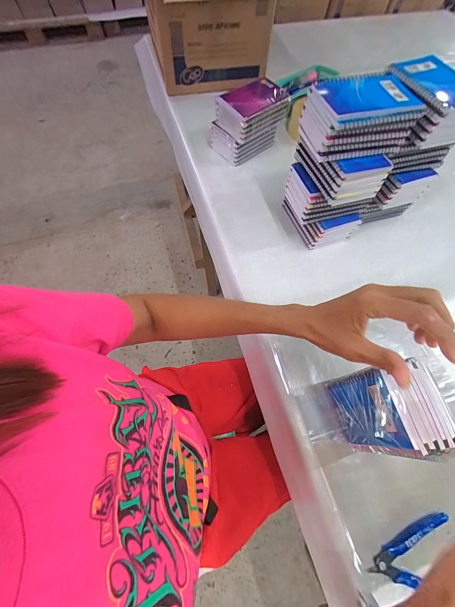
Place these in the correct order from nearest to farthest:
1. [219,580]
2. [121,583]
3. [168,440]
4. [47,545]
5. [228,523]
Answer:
[47,545]
[121,583]
[168,440]
[228,523]
[219,580]

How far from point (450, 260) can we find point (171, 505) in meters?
0.611

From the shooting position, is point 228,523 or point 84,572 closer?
point 84,572

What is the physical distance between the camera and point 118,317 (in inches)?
11.71

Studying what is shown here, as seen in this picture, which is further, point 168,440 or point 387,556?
point 387,556

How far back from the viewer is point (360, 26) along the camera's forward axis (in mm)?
778

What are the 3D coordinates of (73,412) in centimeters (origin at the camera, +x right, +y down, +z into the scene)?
(-11.5, 8.2, 19.8)

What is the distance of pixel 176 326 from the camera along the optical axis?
35.2 cm

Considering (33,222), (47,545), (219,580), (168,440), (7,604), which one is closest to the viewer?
(7,604)

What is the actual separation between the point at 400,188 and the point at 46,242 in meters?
1.541

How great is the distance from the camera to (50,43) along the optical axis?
5.239 ft

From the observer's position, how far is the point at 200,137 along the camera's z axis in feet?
1.978

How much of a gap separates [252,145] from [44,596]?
2.201 ft

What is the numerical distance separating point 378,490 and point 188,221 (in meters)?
1.154

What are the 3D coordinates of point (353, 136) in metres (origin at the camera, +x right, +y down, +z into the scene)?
(0.167, -0.220, 0.343)

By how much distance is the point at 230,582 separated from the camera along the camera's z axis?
2.901 feet

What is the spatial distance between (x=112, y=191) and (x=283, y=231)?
4.313 ft

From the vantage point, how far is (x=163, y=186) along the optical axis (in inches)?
58.44

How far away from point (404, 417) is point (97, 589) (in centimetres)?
29.7

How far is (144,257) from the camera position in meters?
1.354

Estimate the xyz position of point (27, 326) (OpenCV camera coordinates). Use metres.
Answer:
(-0.151, 0.017, 0.198)

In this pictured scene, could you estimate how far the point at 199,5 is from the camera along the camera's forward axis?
0.463m

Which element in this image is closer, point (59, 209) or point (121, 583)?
point (121, 583)
